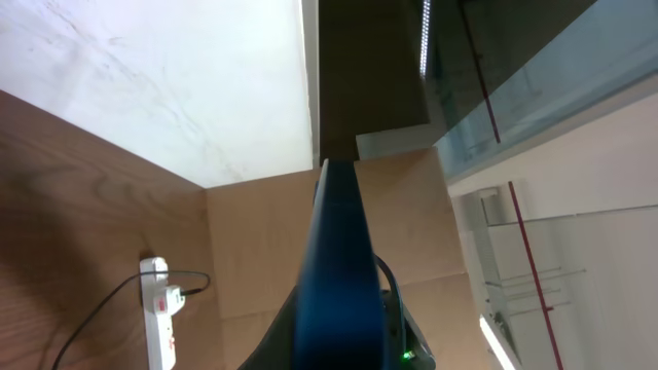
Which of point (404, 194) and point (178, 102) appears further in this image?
point (404, 194)

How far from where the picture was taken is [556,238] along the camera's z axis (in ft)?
10.016

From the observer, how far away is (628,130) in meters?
1.817

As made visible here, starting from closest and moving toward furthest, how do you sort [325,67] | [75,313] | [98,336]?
[75,313], [98,336], [325,67]

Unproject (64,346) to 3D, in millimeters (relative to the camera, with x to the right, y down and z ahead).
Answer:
(-332, 200, 410)

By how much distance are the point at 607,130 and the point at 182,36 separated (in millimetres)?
2330

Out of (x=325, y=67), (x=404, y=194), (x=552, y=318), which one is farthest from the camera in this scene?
(x=552, y=318)

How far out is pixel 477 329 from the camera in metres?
0.999

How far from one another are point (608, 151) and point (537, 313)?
66.62 inches

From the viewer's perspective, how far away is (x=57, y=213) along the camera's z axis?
433 millimetres

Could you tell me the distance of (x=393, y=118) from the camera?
38.60 inches

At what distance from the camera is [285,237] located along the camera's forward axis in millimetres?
1042

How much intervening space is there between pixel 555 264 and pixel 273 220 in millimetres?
3039

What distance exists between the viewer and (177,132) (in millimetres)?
593

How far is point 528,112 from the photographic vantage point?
7.792 ft

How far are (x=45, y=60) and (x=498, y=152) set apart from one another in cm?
285.6

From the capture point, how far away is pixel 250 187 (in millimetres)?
1069

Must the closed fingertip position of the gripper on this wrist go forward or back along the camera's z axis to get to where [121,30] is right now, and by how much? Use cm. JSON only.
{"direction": "forward", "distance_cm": 23.1}

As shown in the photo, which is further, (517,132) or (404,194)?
(517,132)

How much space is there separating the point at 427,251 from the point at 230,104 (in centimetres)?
75.8

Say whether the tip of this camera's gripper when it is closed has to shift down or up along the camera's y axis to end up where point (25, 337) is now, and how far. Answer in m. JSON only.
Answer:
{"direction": "down", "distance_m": 0.132}

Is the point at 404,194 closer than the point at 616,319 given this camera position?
Yes

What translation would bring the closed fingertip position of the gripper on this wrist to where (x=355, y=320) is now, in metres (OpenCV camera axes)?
(0.005, -0.009, -0.034)

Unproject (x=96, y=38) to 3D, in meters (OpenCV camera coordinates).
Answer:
(-0.236, -0.147, 0.331)

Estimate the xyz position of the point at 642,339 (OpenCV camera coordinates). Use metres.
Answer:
(2.276, 1.130, 2.431)

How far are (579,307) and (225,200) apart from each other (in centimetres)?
333.4

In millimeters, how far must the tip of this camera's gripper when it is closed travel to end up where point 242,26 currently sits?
341
